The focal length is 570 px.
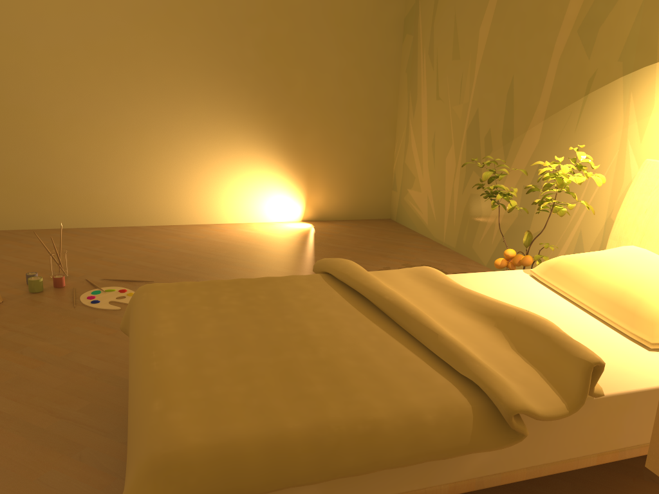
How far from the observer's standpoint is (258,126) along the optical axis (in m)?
4.86

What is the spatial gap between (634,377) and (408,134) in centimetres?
370

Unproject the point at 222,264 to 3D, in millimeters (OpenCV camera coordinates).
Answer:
(-712, 118, 3795)

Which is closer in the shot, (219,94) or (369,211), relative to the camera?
(219,94)

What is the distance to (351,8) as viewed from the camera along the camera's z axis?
4.86m

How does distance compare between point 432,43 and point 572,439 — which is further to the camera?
point 432,43

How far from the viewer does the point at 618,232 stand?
267cm

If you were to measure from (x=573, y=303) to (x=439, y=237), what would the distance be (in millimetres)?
2447

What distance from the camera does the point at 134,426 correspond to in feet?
4.16

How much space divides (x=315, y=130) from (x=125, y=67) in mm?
1612

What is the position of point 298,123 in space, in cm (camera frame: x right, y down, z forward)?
(-27, -107, 496)

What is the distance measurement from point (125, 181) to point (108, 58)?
943 millimetres

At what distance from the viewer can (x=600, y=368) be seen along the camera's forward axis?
4.62 feet

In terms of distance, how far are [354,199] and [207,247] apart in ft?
5.42

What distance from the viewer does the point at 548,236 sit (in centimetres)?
339

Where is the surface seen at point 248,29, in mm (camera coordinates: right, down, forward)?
(-656, -1769, 4635)

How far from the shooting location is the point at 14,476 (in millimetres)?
1668

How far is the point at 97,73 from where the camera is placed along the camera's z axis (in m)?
4.36

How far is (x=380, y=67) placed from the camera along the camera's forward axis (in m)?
5.07

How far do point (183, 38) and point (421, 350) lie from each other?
373cm

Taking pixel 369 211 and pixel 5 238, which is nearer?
pixel 5 238

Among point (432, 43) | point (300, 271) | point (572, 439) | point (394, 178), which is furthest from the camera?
point (394, 178)

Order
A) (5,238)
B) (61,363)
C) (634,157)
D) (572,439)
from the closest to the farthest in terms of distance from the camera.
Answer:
(572,439) → (61,363) → (634,157) → (5,238)
